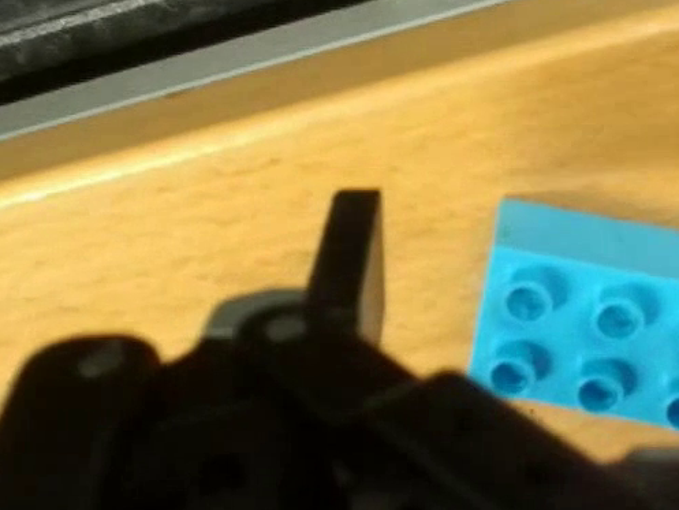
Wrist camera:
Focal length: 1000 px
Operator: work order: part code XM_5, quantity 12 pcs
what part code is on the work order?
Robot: the part code on the work order is XM_5.
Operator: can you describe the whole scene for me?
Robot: a dark gripper fills the bottom of the view, over a sunlit, wood-toned surface. a bright blue plastic toy brick with round studs sits on the right, cut off by the edge of the photo. a grey strip and something dark run across the top left.
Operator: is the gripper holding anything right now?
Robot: no, it doesn't look like the gripper is holding anything.
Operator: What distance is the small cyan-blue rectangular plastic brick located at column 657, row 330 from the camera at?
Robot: Approximately 18.6 centimetres.
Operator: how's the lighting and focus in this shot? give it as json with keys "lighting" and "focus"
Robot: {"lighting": "bright and warm on the surface, with the foreground in deep shadow", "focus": "somewhat soft and blurry"}
